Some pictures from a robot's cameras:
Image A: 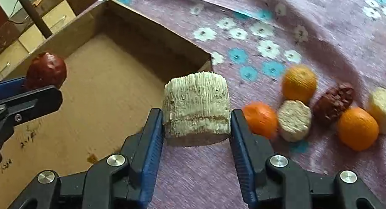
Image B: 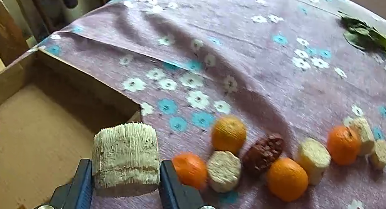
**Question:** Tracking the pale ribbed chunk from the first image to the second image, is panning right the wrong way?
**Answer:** yes

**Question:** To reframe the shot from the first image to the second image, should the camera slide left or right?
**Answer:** right

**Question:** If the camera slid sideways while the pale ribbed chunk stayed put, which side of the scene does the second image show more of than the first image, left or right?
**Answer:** right

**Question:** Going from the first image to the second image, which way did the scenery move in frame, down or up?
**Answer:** down

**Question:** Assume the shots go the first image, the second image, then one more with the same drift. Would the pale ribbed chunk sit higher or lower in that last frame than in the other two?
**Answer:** lower

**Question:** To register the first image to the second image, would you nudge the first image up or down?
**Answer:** down

